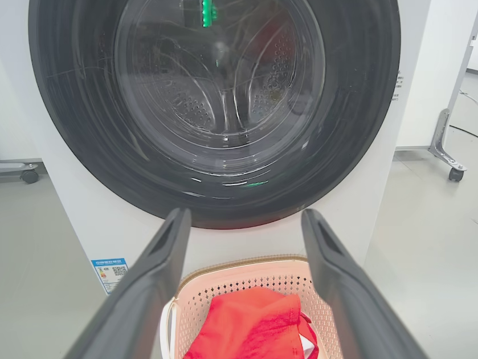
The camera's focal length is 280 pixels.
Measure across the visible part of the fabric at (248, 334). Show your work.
Physical size ~ 18.4 cm
Edges: (199, 334), (314, 334)
Apparent size = 314 - 199 = 115 px
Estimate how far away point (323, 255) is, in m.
0.07
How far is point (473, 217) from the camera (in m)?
0.82
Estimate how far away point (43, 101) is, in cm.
36.5
